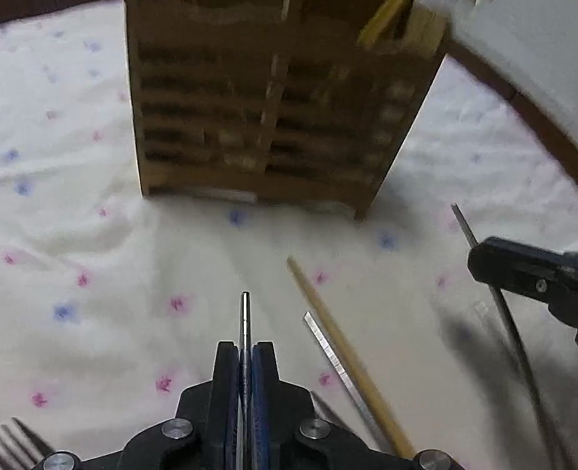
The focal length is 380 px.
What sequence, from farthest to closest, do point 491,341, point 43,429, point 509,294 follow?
1. point 509,294
2. point 491,341
3. point 43,429

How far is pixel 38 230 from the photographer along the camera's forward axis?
184mm

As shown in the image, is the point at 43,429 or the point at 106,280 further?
the point at 106,280

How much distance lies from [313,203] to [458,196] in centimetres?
13.2

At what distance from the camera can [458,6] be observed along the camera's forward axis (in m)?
0.726

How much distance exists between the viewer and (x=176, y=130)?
0.186 metres

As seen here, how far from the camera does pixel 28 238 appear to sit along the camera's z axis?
0.587ft

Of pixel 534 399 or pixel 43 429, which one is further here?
pixel 534 399

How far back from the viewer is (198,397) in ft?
0.295

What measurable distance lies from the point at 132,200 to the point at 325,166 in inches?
4.45

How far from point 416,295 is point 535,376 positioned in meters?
0.101

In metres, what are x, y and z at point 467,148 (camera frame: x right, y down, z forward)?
(0.177, -0.086, 0.345)

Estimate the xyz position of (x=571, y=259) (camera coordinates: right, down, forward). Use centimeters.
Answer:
(12.1, 0.8, 13.1)

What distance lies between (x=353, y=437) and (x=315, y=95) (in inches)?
5.88

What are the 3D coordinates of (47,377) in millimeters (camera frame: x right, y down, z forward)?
(-106, 63, 138)

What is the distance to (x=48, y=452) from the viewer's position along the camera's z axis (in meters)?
0.115

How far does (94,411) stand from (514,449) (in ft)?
0.712

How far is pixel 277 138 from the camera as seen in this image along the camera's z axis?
194 mm

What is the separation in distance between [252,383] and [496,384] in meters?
0.167

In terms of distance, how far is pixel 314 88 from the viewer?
173mm

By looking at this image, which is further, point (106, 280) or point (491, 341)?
point (491, 341)

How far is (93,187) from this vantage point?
0.696 feet

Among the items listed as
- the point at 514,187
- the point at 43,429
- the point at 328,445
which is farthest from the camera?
the point at 514,187
